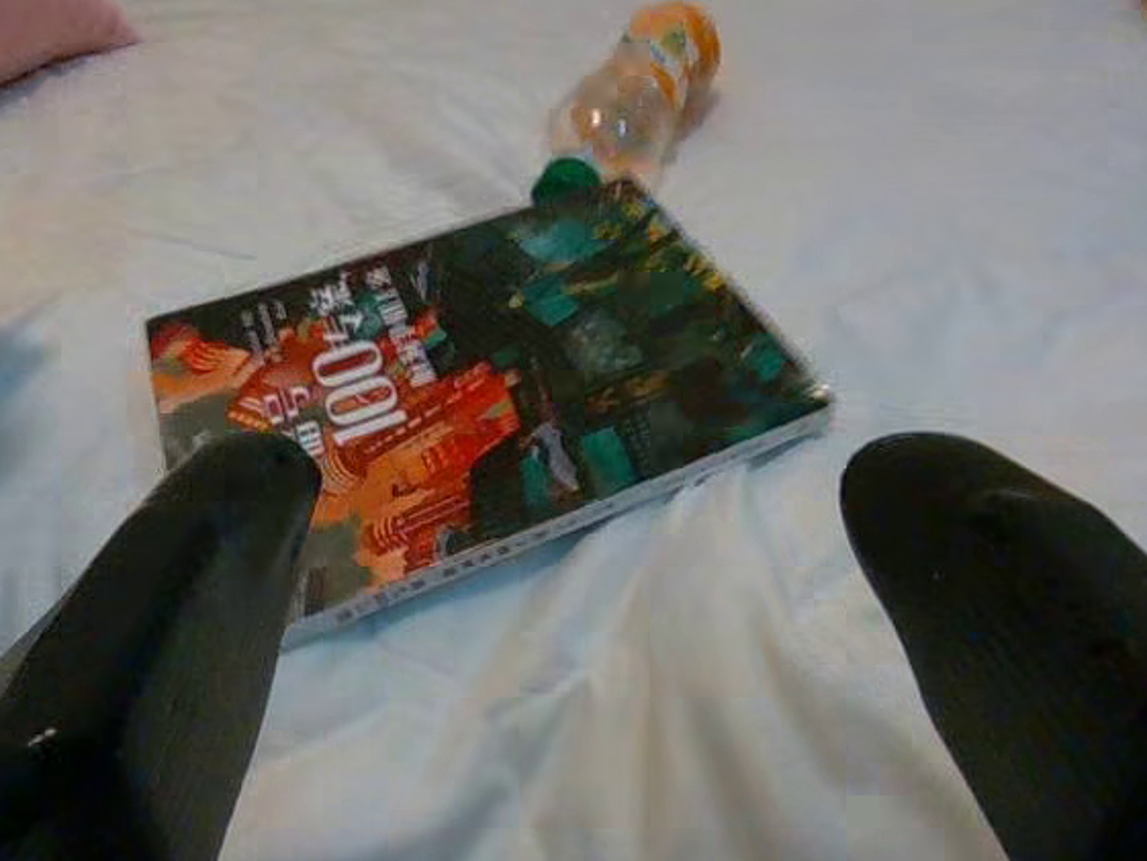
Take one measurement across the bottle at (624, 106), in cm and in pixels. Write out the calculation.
Physical size ≈ 5.8 cm
Opposite edges: (580, 83), (674, 134)
Size in the image = √((674 - 580)² + (134 - 83)²) = 107 px
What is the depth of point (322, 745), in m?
0.221
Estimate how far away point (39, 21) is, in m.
0.526
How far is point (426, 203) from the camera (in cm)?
38.9
